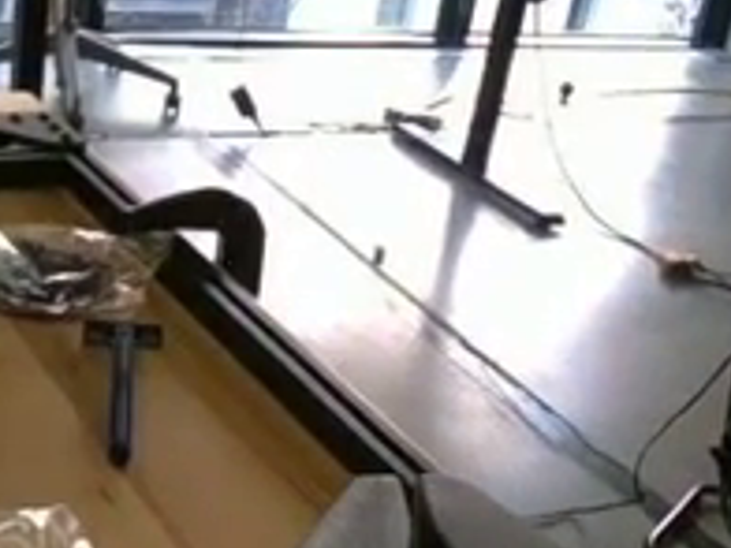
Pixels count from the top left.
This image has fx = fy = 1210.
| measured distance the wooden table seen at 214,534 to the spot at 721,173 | 3.81 m. |
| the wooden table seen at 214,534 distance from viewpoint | 0.47 m. |
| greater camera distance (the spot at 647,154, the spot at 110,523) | The spot at 647,154. |
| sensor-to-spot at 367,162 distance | 3.56 m. |
